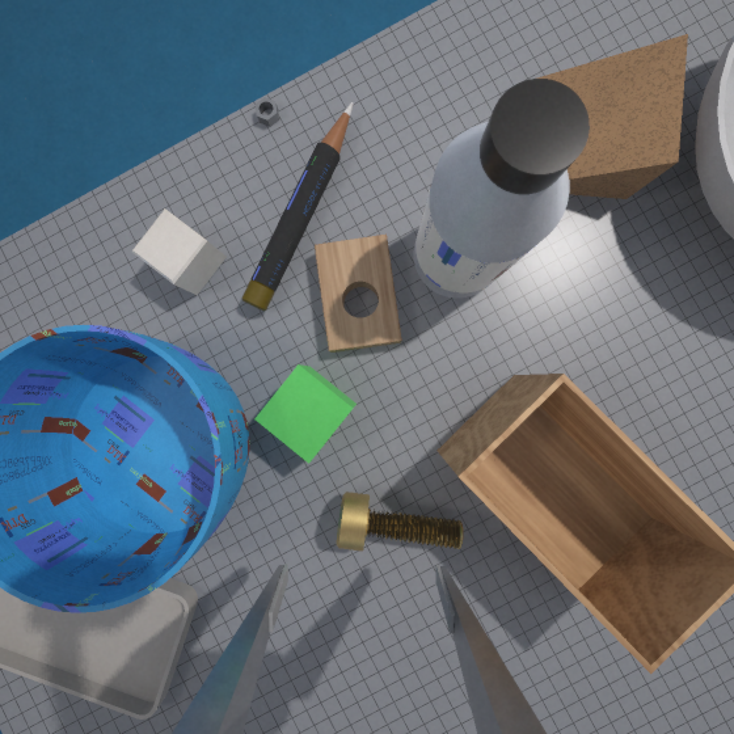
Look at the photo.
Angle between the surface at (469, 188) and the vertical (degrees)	30
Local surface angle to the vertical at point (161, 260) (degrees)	90
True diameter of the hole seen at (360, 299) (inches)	0.9
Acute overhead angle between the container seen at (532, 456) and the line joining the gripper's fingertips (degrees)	45
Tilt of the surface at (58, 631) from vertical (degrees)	90
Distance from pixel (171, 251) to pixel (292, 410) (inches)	4.4
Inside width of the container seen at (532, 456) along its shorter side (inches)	2.4
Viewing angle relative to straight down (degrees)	2
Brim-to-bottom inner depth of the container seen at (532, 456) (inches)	2.4
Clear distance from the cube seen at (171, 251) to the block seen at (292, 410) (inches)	3.3
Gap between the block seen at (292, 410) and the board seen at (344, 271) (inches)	0.6
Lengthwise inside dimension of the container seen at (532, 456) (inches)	4.4
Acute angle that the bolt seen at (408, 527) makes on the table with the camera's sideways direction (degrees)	7
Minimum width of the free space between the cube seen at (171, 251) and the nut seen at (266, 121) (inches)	3.2
